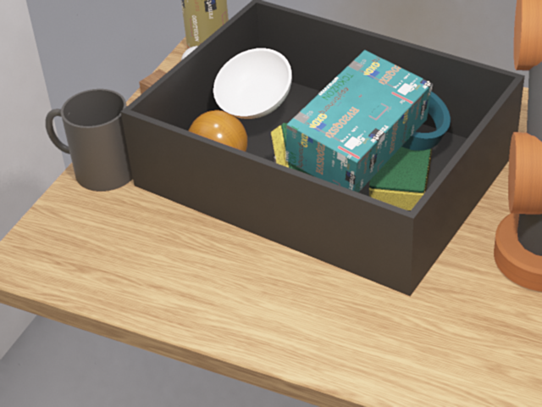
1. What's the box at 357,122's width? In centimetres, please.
11 cm.
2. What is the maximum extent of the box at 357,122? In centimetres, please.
17 cm.
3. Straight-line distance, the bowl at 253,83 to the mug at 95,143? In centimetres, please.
23 cm.
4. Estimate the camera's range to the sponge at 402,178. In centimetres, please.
133 cm.
